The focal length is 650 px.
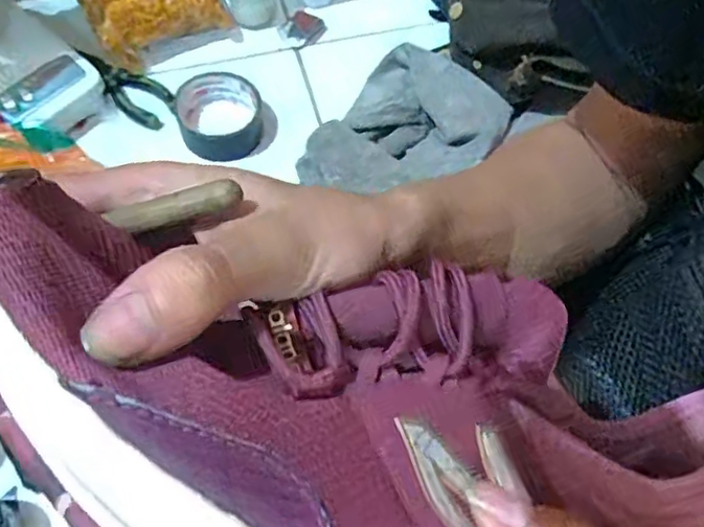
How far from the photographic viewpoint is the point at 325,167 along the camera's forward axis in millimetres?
570

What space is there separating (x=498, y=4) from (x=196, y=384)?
0.577 meters

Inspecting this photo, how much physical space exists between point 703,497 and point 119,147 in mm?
587

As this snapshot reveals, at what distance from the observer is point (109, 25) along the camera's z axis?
63.7 cm

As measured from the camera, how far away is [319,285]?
0.190m

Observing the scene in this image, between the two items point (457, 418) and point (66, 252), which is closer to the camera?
point (66, 252)

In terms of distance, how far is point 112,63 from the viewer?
2.199 ft

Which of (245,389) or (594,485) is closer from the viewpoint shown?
(245,389)

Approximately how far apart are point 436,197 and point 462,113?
1.263ft

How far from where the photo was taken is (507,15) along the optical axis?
620mm

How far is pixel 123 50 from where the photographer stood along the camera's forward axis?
0.664 metres

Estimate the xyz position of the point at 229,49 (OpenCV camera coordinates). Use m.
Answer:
(-0.136, -0.237, 0.713)

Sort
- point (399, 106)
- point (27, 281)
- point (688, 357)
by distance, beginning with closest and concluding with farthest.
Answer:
point (27, 281)
point (688, 357)
point (399, 106)

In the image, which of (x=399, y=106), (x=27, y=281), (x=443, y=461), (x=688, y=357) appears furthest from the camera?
(x=399, y=106)

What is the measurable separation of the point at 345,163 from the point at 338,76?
0.718 ft

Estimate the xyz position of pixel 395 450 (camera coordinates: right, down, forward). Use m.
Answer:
(0.012, 0.050, 0.175)

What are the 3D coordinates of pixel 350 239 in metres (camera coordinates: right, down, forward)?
(0.000, -0.007, 0.200)

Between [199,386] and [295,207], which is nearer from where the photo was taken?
[199,386]

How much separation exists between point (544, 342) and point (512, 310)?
15 millimetres

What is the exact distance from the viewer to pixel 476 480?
185 millimetres

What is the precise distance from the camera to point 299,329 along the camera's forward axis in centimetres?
18.5

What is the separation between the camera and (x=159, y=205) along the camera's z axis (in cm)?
19.1

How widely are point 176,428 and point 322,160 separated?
18.33 inches
